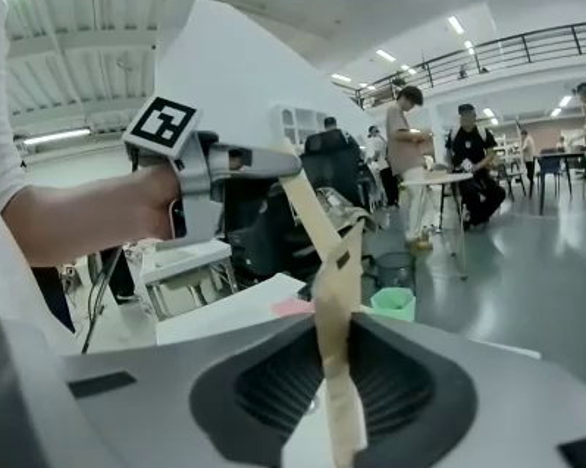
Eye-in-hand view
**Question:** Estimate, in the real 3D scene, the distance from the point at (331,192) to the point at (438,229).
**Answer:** roughly 4.7ft

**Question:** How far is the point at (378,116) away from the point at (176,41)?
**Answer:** roughly 18.1ft

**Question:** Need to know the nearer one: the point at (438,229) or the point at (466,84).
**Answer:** the point at (438,229)

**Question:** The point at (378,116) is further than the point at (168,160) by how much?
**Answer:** roughly 17.0ft

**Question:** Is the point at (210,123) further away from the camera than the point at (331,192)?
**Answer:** yes

